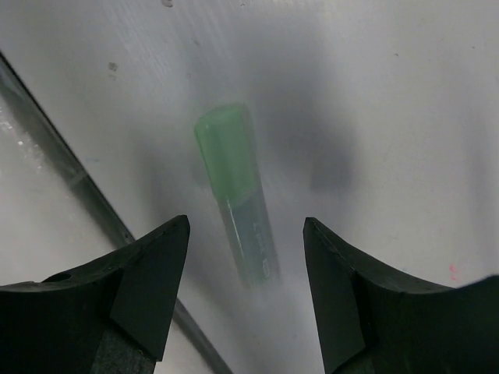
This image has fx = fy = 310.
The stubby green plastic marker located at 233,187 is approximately 2.6 cm in width.
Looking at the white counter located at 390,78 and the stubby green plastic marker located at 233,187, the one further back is the stubby green plastic marker.
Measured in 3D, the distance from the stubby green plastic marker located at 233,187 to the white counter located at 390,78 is 9.2 cm.
